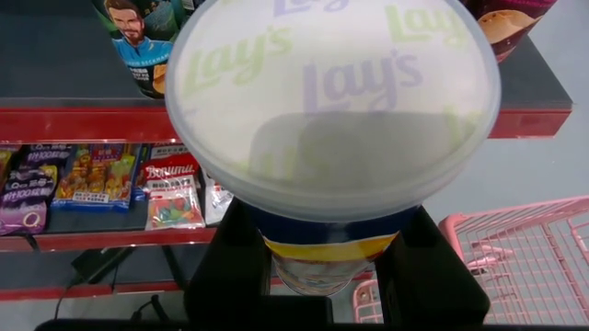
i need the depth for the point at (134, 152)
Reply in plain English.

The point at (134, 152) has a depth from the camera of 72.5 cm.

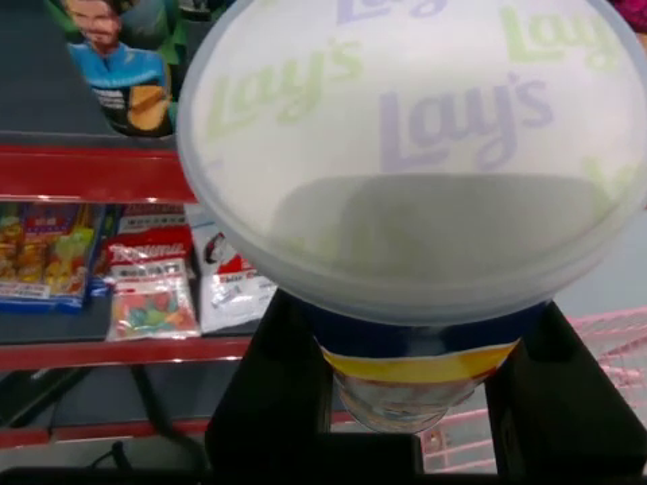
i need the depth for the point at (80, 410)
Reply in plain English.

The point at (80, 410) has a depth from the camera of 100.4 cm.

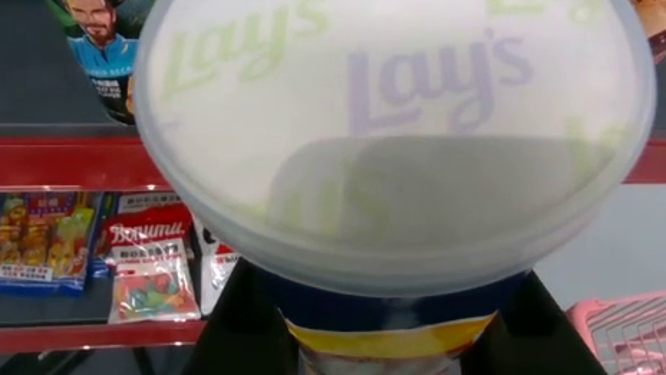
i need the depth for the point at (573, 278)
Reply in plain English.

The point at (573, 278) has a depth from the camera of 133.0 cm.

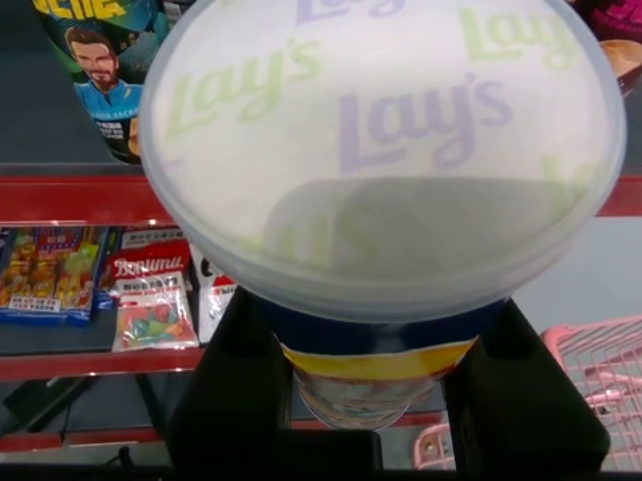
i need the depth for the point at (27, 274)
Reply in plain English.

The point at (27, 274) has a depth from the camera of 69.7 cm.

